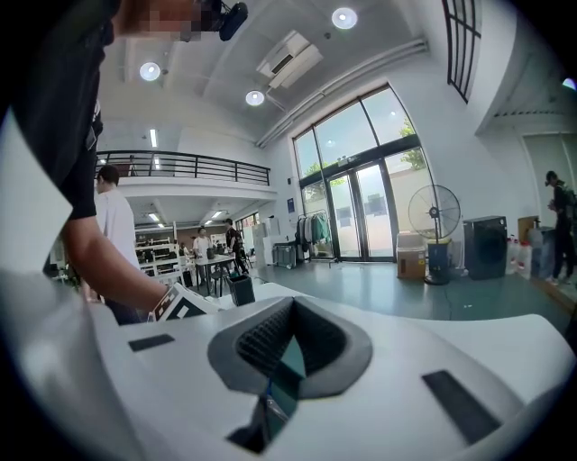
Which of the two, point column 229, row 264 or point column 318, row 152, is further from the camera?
Point column 318, row 152.
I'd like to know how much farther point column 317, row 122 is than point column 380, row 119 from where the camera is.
4.1 feet.
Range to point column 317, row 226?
11.4 feet.
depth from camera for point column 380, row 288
6.2 feet.
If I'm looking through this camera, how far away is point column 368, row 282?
7.3 feet.
